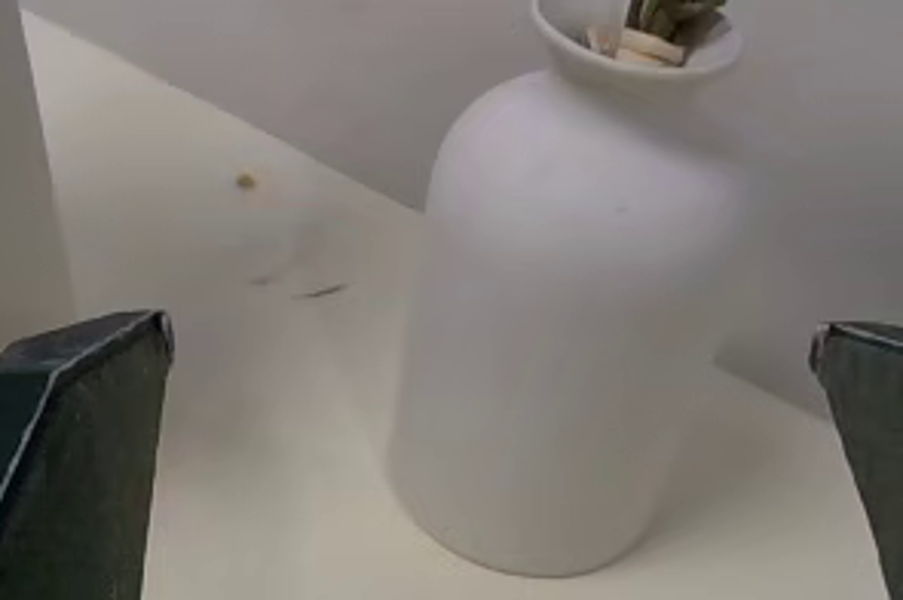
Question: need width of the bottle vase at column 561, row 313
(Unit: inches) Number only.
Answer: 2.8

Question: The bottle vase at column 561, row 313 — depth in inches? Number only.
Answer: 10.3

